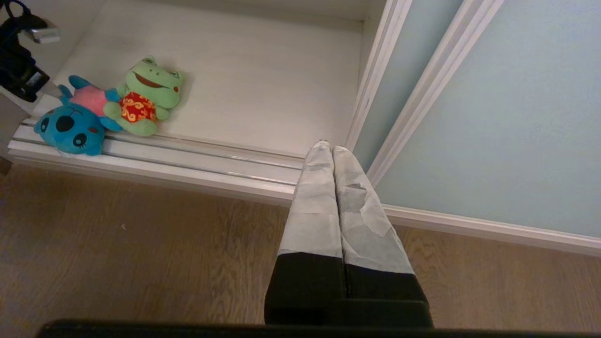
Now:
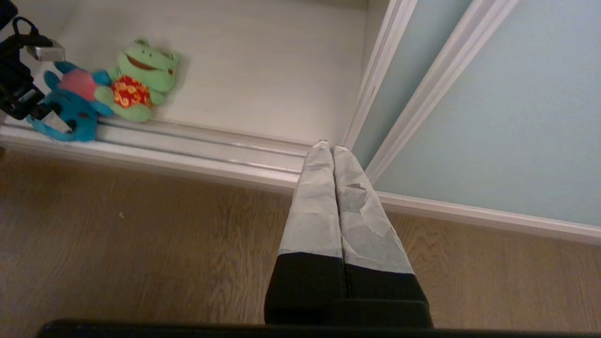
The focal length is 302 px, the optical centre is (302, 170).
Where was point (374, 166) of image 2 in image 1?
[371, 175]
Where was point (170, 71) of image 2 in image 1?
[175, 89]
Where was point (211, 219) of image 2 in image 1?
[212, 231]
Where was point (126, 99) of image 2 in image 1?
[133, 115]
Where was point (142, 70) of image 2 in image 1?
[149, 87]
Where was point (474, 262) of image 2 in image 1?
[471, 272]
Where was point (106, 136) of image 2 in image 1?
[112, 150]
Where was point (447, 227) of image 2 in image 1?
[443, 238]
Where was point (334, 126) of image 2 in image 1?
[332, 141]
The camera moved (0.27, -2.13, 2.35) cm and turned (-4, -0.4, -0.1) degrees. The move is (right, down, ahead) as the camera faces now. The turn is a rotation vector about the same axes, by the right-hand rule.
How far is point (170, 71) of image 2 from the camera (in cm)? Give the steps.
Same point in image 1: (175, 89)
Lens distortion: small
With the camera's turn undone = (175, 89) rotated by (4, 0.4, 0.1) degrees = (175, 66)
Shift in x = 175 - 170 = 5 px, too small to triangulate
Estimated depth ~ 70.0 cm
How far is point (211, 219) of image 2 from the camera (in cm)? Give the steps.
Same point in image 1: (212, 231)
Lens distortion: small
With the camera's turn undone = (212, 231) rotated by (4, 0.4, 0.1) degrees = (215, 209)
Shift in y = 209 - 219 = -10 px
Pixels from centre = 209 - 170 = 39 px
Depth = (focal length * move down - pixels from centre * move ahead) / shift = (302 * (-2.13) - 39 * 2.35) / (-10) = (-643.26 - 91.65) / (-10) = -734.91 / (-10) = 73.5 cm
